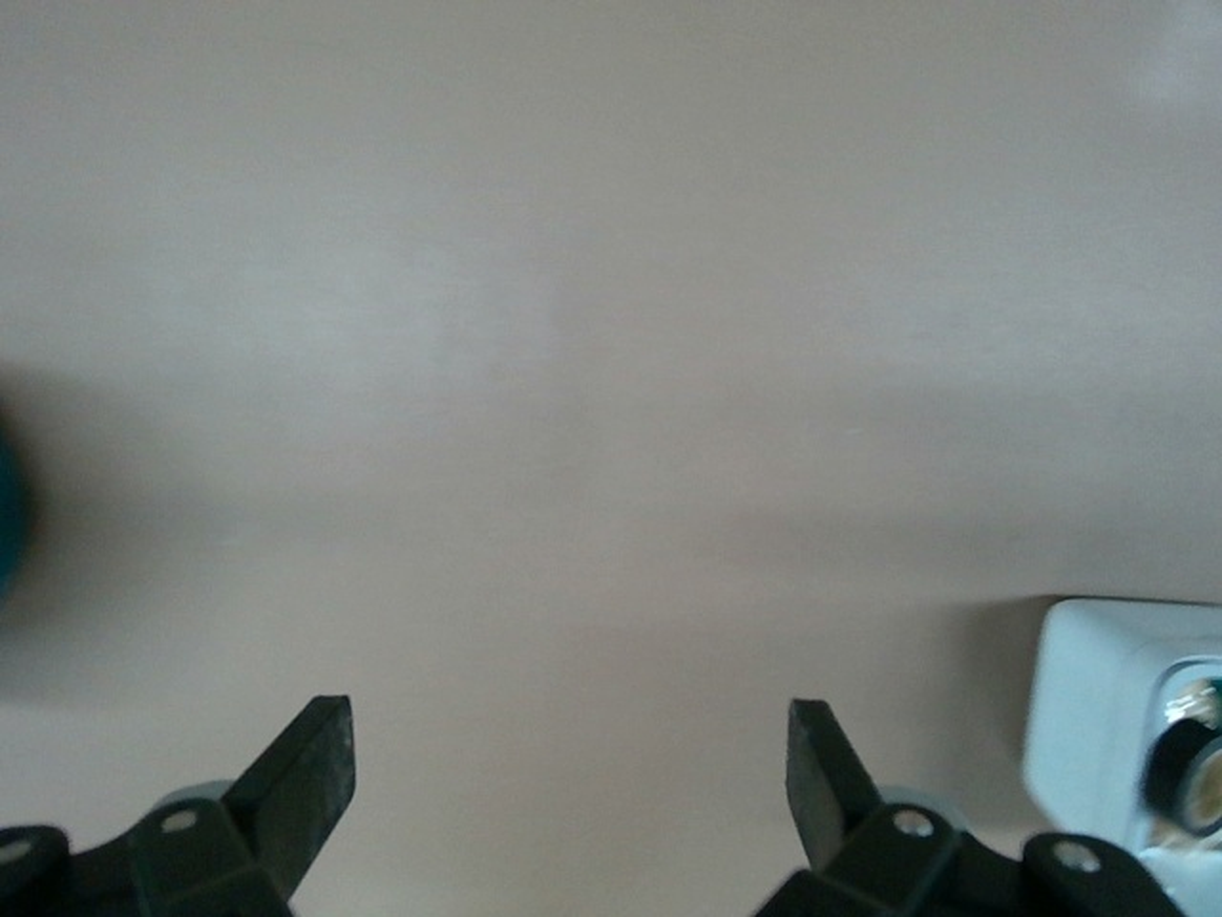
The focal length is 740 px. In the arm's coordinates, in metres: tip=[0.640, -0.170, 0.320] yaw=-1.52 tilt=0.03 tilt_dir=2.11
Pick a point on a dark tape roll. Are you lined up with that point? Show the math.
Dark tape roll: at (1186, 759)
Going straight down, the gripper lands at: (616, 508)
Error right in the picture ≈ 0.287 m
Error up in the picture ≈ -0.111 m
Picture right, in the arm's axes = (cos(yaw), sin(yaw)) = (cos(-1.52), sin(-1.52)) = (0.051, -0.999)
Picture up, in the arm's axes = (-sin(yaw), cos(yaw)) = (0.999, 0.051)
Move = error right × picture right + error up × picture up = 0.287 × (0.051, -0.999) + (-0.111) × (0.999, 0.051) = (-0.096, -0.292) m
Goal = tip + move = (0.640, -0.170) + (-0.096, -0.292) = (0.544, -0.462) m
Distance to move = √((-0.096)² + (-0.292)²) = 0.307 m
Lined up (within 0.02 m)? 0.307 ≥ 0.02, so no
